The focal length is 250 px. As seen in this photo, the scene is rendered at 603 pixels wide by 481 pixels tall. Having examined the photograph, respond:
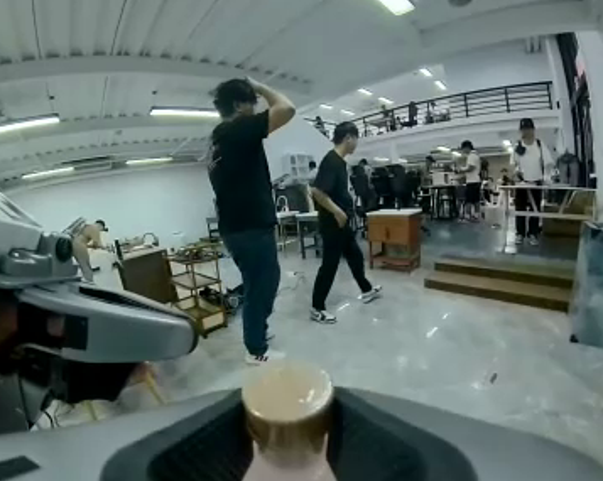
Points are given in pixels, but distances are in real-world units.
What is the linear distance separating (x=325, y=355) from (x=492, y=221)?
4.325 m

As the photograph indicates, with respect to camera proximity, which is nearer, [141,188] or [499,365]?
[499,365]

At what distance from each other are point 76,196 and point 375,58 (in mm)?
6116

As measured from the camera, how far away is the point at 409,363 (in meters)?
1.428

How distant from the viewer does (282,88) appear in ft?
11.306

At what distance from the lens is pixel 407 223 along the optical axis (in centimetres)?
285.7

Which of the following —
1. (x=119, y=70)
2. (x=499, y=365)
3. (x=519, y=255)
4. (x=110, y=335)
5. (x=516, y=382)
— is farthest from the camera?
(x=519, y=255)

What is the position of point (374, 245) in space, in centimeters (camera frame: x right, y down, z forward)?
(100.4, 6.4, 347.2)

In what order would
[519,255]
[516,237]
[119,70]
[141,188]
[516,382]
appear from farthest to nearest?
[141,188] > [516,237] > [519,255] > [119,70] > [516,382]

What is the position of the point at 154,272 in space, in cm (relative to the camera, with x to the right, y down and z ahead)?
(-142.3, 29.5, 225.6)

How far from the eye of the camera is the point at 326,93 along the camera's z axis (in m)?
4.054

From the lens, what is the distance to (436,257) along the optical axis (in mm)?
2901

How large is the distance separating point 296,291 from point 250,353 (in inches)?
52.44

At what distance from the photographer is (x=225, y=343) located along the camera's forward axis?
190.7 cm

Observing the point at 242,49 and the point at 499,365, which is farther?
the point at 242,49

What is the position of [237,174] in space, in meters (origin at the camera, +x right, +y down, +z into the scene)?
(-0.328, -0.341, 1.280)

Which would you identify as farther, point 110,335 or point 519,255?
point 519,255

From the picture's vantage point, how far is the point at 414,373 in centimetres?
132.8

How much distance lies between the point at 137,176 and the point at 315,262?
4304mm

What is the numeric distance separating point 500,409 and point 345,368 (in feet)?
2.977

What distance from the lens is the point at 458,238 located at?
3.375 meters

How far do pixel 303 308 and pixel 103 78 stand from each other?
3.517m

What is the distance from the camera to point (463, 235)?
11.441ft
